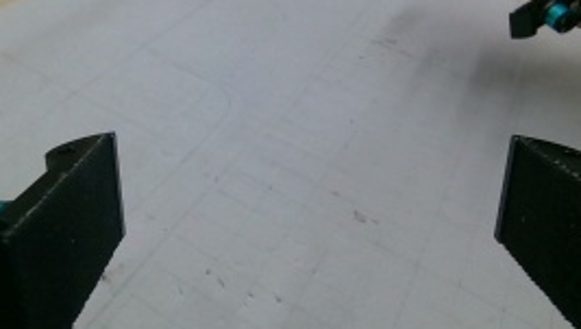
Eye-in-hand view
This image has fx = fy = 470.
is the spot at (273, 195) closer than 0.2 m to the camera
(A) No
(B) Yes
A

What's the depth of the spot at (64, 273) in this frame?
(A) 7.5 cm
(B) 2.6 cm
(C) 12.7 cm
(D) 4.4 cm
A

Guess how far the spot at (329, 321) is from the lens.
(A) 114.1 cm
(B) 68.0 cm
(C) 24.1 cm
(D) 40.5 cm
C

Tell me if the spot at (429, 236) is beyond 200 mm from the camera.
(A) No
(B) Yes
B

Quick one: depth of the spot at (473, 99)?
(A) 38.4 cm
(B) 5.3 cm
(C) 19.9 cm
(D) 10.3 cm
A

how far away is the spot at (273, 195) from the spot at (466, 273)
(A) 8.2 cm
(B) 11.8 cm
B

